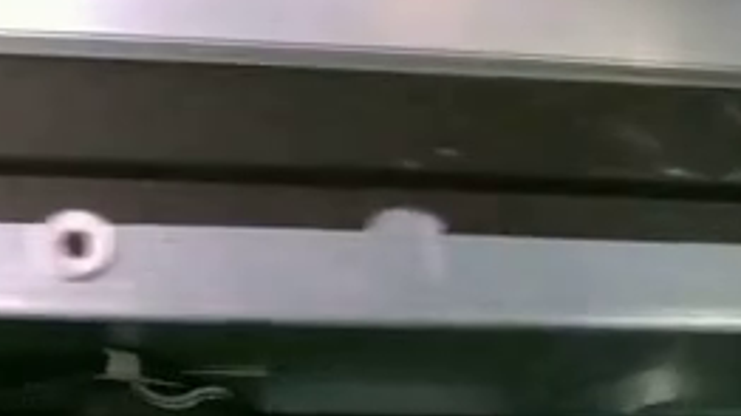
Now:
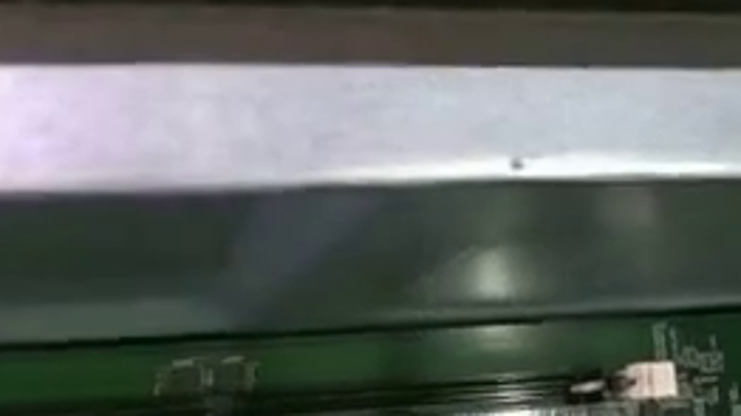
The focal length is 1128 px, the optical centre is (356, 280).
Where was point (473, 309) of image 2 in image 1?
[727, 412]
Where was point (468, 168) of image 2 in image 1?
out of view
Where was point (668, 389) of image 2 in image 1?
out of view
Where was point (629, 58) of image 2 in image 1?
out of view
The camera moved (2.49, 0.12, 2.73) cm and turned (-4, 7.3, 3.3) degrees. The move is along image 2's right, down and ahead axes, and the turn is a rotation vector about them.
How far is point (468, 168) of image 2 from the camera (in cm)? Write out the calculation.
In image 1: out of view, so can't triangulate
Depth: about 6.0 cm
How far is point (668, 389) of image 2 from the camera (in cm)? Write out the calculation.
In image 1: out of view, so can't triangulate
Depth: about 20.3 cm
